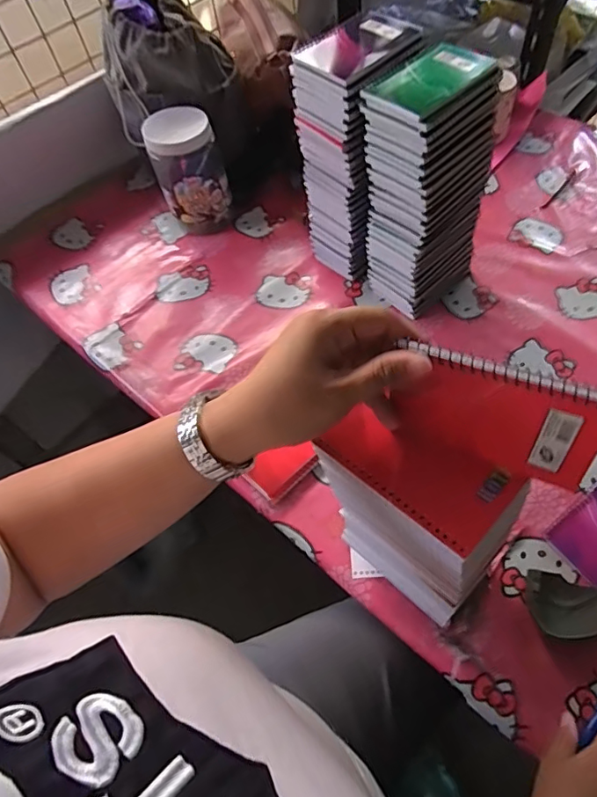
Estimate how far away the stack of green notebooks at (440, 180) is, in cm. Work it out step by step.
Edge pixels: (442, 43), (413, 319)
Actual size ~ 35.6 cm
Size in pixels = sqrt((442 - 413)**2 + (319 - 43)**2) = 278 px
Focal length ~ 520 px
Distance = focal length * actual size / size in pixels = 520 * 35.6 / 278 = 66.6 cm
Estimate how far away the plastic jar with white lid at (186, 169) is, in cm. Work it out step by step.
Edge pixels: (169, 107), (211, 233)
Actual size ~ 20.6 cm
Size in pixels = sqrt((211 - 169)**2 + (233 - 107)**2) = 133 px
Distance = focal length * actual size / size in pixels = 520 * 20.6 / 133 = 80.5 cm
